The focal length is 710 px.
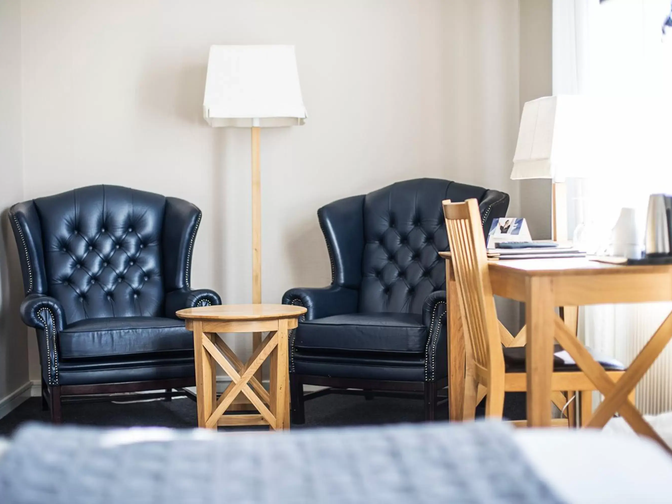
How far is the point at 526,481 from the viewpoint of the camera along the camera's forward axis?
29.6 inches

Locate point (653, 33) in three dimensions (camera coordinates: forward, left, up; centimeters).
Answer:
(272, -121, 84)

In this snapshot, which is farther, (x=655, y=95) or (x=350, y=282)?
(x=350, y=282)

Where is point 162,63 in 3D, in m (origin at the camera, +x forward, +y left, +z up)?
(4.08, 1.00, 1.09)

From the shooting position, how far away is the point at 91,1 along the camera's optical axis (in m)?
4.06

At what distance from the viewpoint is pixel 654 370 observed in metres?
2.72

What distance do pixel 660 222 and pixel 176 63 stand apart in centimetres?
292

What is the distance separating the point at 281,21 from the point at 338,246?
1403 mm

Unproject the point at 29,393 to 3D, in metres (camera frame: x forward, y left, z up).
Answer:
(4.00, 1.75, -0.81)

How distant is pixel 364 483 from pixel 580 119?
2.14 meters

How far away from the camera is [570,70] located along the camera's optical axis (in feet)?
10.9

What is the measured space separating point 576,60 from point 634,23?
1.35 ft

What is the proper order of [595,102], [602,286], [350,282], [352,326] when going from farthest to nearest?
[350,282] → [352,326] → [595,102] → [602,286]

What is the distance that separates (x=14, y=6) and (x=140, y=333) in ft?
6.96

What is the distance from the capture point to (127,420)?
3456mm

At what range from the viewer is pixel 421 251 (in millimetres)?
3707

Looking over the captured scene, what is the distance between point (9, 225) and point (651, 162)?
3.16 meters

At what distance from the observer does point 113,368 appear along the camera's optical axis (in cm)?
317

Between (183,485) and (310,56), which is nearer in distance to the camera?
(183,485)

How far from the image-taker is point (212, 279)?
4140 mm

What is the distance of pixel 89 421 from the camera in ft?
11.4

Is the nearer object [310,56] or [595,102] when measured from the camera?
[595,102]

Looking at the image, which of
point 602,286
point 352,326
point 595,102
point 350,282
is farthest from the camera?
point 350,282
